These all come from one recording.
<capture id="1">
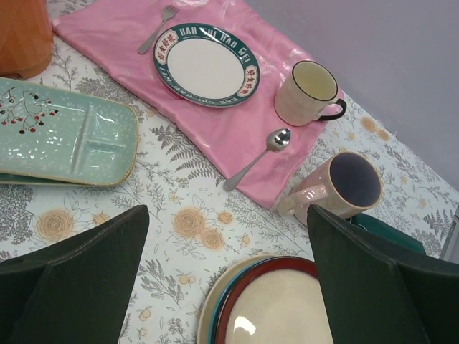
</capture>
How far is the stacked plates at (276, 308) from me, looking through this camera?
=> Approx. 13.9 in.
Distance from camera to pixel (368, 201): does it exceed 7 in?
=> Yes.
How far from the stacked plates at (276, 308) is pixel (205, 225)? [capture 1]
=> Approx. 5.7 in.
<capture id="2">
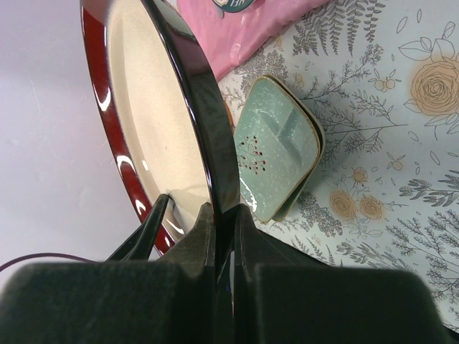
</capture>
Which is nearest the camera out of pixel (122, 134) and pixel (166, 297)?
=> Pixel (166, 297).
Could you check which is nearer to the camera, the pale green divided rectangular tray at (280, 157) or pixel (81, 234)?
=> The pale green divided rectangular tray at (280, 157).
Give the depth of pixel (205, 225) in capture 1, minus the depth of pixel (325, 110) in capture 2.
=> 3.7 in.
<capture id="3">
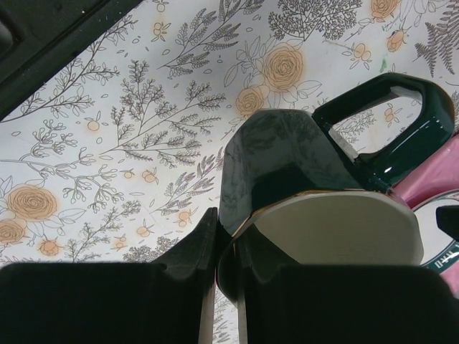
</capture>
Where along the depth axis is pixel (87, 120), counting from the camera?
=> Approx. 9.2 in.
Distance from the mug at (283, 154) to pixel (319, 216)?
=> Approx. 1.8 in.
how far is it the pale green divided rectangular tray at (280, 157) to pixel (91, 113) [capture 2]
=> Approx. 24.9 in.
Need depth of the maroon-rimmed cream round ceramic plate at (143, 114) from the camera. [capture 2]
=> Approx. 8.0 in.
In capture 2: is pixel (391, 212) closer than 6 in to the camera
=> No.
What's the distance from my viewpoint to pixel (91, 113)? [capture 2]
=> Approx. 31.2 in.
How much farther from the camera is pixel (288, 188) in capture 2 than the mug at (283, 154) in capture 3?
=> 10.1 in.
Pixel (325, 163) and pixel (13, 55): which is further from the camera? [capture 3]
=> Pixel (13, 55).
